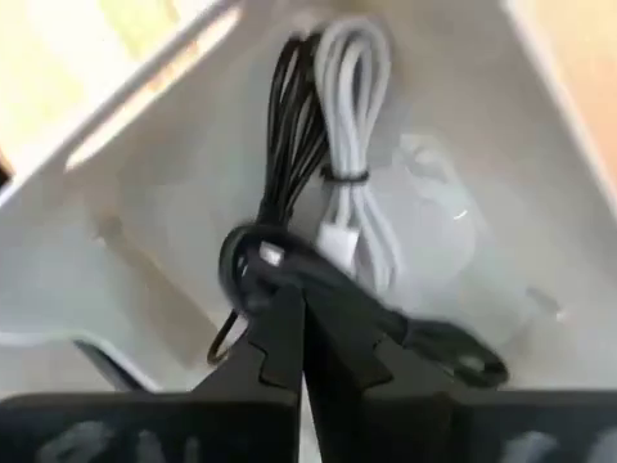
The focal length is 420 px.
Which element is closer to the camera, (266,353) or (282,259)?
(266,353)

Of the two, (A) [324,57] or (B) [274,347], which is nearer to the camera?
(B) [274,347]

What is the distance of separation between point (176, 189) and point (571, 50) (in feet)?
0.528

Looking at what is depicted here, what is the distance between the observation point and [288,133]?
5.68 inches

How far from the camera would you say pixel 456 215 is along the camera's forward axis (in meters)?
0.186

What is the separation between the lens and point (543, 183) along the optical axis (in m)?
0.184

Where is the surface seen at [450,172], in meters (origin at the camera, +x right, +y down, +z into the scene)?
(0.058, -0.024, 0.178)

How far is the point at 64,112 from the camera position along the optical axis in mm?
153

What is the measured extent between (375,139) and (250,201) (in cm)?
5.7

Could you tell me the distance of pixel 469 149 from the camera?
0.176 meters

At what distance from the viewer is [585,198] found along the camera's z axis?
0.188m

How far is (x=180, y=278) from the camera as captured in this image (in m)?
0.183

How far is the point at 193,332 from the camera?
18.7 cm

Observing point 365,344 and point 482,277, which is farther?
point 482,277

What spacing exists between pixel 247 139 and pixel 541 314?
6.36 inches

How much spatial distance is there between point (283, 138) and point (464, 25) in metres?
0.079

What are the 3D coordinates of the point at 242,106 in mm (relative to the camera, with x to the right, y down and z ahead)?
(-26, -48, 159)
